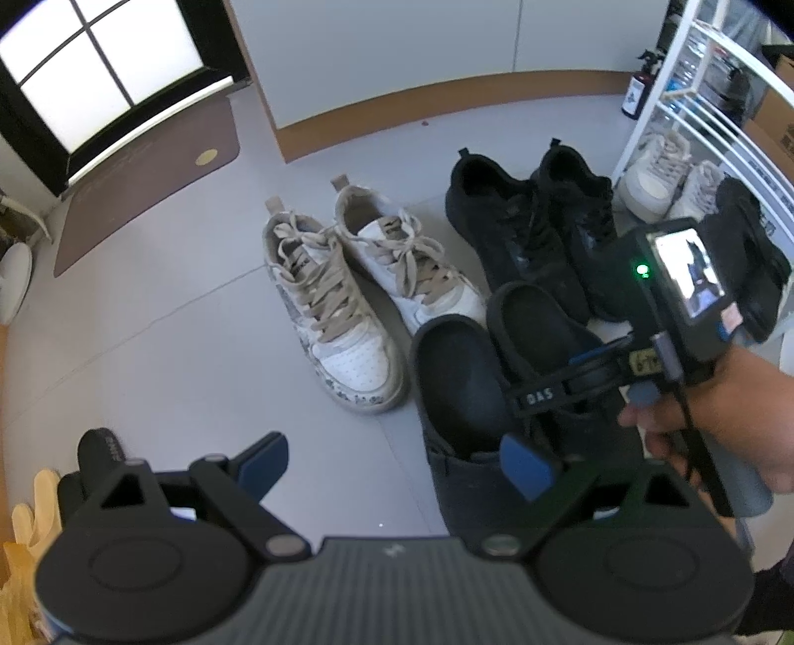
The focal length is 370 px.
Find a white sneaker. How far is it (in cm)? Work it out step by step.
Location: (384, 238)
Edge pixels: (378, 283), (434, 240)
Apparent size = √((434 - 378)² + (283 - 240)²) = 71 px
True size ≈ 8.1 cm
Distance from the camera = focal length · true size / apparent size = 370 · 8.1 / 71 = 42.2 cm
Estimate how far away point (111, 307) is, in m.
0.535
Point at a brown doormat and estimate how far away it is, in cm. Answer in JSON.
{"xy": [197, 142], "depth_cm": 68.4}
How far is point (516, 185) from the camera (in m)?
0.446
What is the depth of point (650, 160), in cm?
43.4
